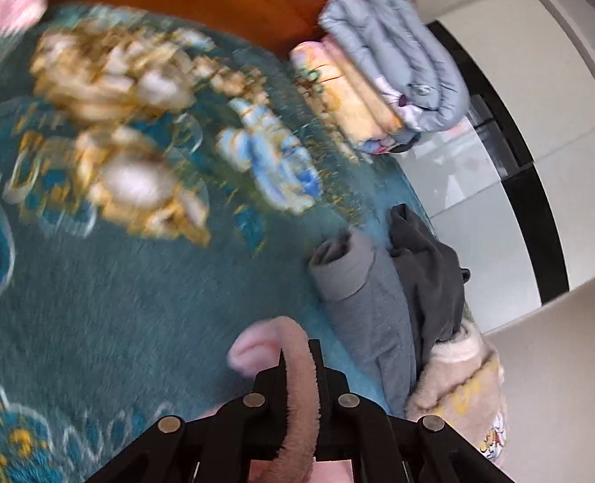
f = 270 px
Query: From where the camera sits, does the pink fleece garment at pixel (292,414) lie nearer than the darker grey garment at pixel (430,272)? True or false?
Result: True
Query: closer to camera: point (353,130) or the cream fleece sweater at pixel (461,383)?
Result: cream fleece sweater at pixel (461,383)
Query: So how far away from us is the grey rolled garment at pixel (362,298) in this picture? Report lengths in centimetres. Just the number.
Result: 27.2
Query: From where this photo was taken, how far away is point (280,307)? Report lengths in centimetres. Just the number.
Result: 22.9
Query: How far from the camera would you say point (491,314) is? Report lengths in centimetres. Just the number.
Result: 162.3
